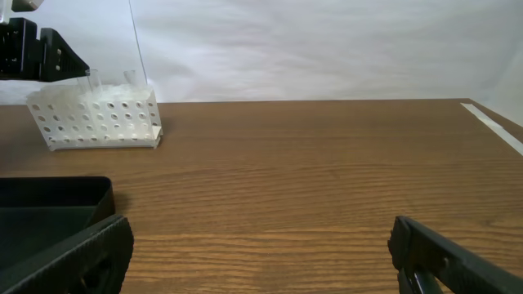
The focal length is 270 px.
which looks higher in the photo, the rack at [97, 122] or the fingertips The rack at [97, 122]
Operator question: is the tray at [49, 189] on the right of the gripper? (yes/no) No
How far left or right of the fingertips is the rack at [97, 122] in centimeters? Left by 28.3 centimetres
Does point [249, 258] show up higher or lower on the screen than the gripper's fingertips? Lower
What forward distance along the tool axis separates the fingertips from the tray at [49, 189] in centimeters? Roughly 15.0 centimetres
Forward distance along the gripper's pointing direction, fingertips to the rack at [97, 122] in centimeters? Roughly 29.4 centimetres
